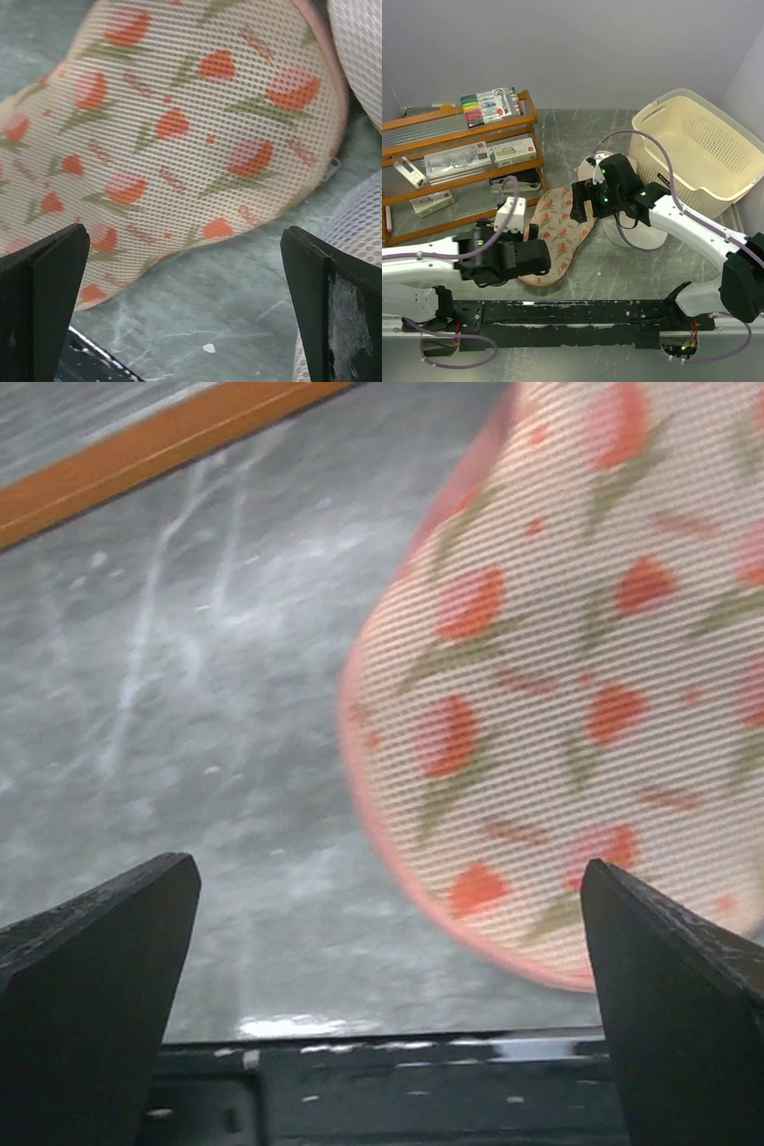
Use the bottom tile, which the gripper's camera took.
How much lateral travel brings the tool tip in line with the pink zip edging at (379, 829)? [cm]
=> 0.8 cm left.
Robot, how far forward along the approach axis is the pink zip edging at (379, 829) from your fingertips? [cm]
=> Around 7.3 cm.
